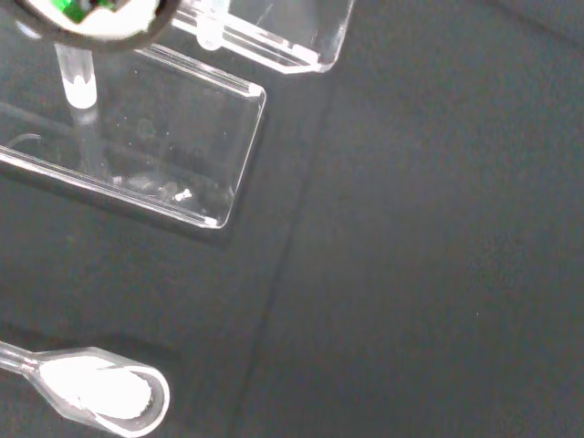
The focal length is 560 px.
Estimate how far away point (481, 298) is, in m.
0.366
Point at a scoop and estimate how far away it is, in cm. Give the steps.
Pixel: (106, 391)
Endpoints: (69, 419), (93, 348)
Size in pixels = √((93 − 69)² + (419 − 348)²) = 75 px
Physical size ≈ 3.5 cm
Depth = focal length × physical size ÷ size in pixels = 560 × 3.5 ÷ 75 = 26.1 cm
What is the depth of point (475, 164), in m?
0.389
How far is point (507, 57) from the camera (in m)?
0.418
